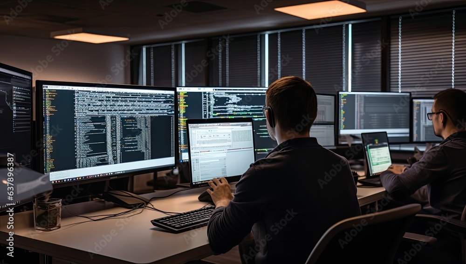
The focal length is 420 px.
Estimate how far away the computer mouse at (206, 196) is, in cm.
205.1
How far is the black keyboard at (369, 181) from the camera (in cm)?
267.8
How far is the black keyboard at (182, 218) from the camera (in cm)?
157.6
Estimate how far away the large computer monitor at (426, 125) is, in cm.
357.6
